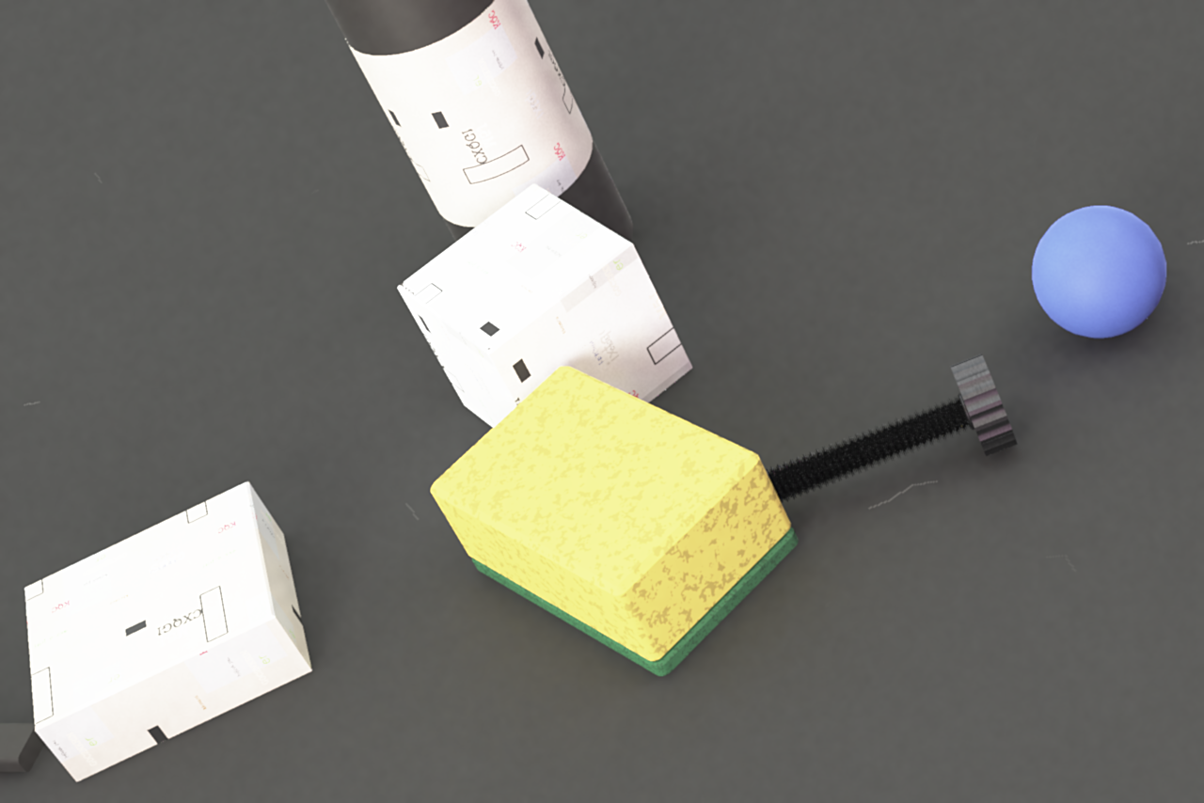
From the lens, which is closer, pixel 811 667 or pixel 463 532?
pixel 811 667

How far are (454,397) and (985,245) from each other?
18.9 centimetres

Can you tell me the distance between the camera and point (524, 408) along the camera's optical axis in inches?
30.72

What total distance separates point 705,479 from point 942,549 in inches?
2.82

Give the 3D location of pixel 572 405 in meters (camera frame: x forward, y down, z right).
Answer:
(0.772, 0.001, -0.009)

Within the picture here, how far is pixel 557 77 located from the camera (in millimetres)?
850

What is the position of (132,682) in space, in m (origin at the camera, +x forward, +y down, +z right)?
(0.774, 0.087, -0.146)

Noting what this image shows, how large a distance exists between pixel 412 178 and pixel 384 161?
2.3cm

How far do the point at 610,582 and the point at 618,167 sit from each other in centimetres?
26.0

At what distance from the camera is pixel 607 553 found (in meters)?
0.72

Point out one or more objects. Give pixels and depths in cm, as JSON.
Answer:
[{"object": "box", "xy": [163, 632], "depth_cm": 78.6}]

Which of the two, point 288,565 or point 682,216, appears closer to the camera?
point 288,565

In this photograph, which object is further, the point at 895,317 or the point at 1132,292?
the point at 895,317

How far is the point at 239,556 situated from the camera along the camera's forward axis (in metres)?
0.80

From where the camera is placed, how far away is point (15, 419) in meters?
0.96

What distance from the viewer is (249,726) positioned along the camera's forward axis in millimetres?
781

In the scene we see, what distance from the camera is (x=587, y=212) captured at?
0.87 metres

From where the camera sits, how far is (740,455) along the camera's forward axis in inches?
28.58
